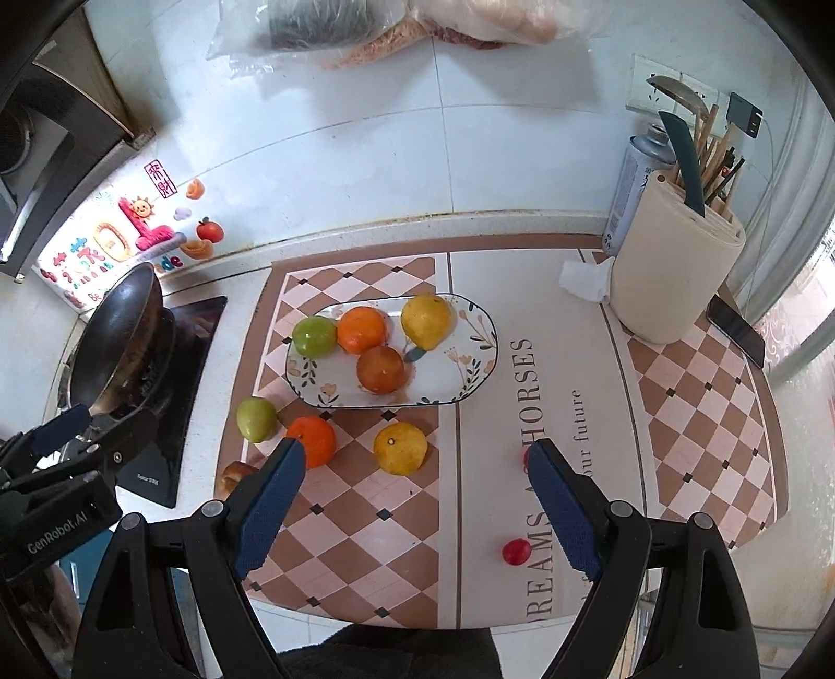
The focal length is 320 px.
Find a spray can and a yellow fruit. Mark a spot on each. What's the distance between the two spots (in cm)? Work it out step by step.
Spray can: at (633, 183), depth ≈ 32.7 cm
Yellow fruit: at (400, 447), depth ≈ 31.2 cm
Offset across the image ≈ 46.1 cm
Depth offset = 32.7 - 31.2 = 1.5 cm
Straight-line distance = √(offset across the image² + depth offset²) = √(46.1² + 1.5²) = 46.1 cm
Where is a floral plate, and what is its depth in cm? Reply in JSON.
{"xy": [469, 381], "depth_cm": 37.6}
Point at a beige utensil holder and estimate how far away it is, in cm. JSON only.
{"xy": [673, 276], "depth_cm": 28.0}
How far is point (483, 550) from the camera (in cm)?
29.5
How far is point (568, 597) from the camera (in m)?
0.248
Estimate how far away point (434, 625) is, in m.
0.257
